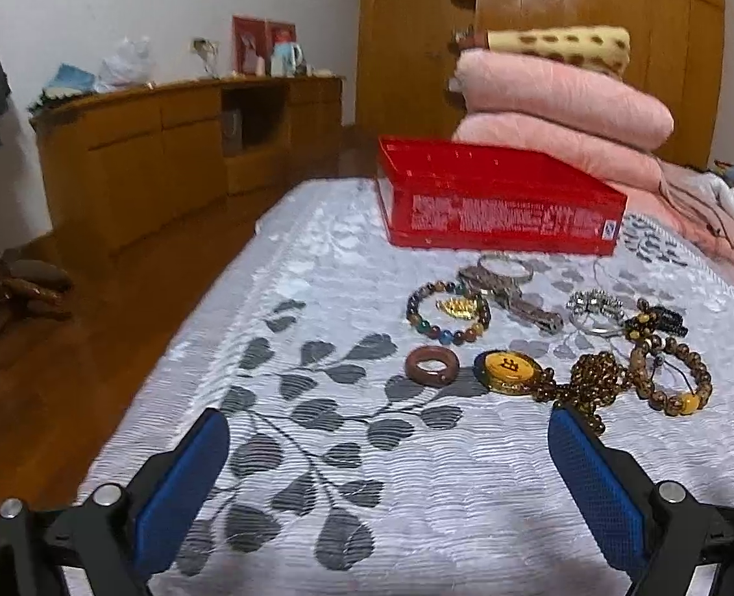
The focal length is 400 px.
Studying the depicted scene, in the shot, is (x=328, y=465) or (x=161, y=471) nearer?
(x=161, y=471)

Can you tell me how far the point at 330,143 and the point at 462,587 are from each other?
2.963 meters

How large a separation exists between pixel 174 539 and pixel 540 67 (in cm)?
117.7

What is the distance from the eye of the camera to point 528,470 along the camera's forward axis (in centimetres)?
15.3

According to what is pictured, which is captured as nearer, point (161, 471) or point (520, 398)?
point (161, 471)

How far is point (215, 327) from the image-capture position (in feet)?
0.786

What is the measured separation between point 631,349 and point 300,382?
218mm

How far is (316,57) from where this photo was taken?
300.1cm

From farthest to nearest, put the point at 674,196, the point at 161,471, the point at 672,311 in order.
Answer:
1. the point at 674,196
2. the point at 672,311
3. the point at 161,471

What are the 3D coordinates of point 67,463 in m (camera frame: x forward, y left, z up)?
(0.654, 0.684, -0.371)

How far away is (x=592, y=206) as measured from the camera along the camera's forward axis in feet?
1.100

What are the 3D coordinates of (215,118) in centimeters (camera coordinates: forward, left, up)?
(164.3, 72.2, 83.8)

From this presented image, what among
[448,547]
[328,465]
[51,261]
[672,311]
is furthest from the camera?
[51,261]

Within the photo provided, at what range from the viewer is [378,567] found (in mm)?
117

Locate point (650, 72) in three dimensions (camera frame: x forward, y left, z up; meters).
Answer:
(2.310, -2.347, 1.903)

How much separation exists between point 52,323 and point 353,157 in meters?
2.408

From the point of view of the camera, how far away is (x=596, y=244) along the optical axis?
1.165 feet

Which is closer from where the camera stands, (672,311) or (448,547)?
(448,547)

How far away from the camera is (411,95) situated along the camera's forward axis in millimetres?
3624

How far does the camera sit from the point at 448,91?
11.328 ft

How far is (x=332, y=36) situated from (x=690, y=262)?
3.709m

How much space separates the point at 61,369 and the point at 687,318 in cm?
133.0

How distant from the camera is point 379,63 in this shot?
3589mm
